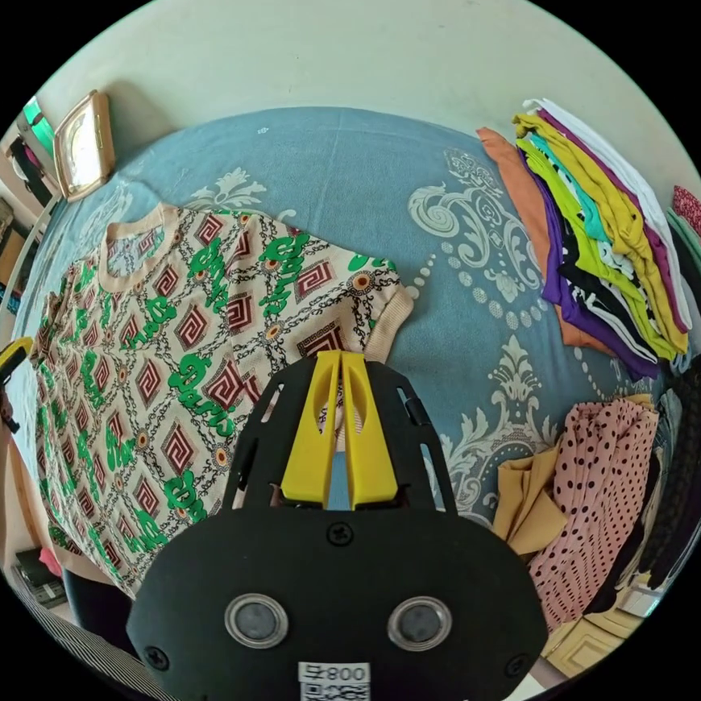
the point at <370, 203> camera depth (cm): 24
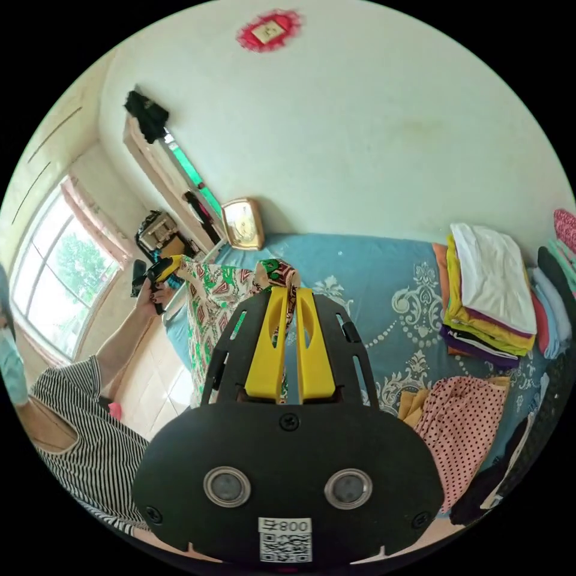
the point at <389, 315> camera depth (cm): 49
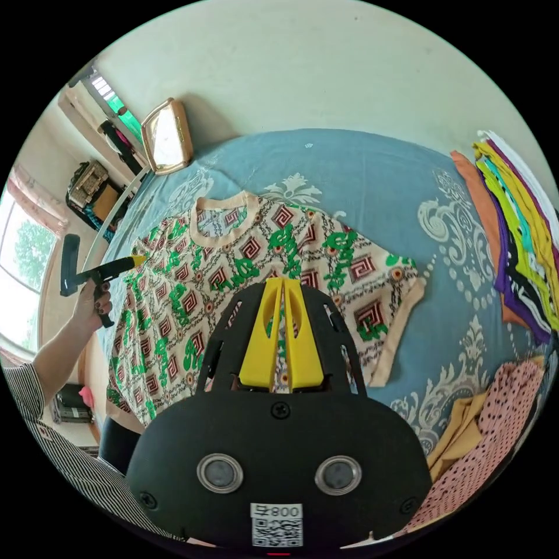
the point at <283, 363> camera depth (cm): 20
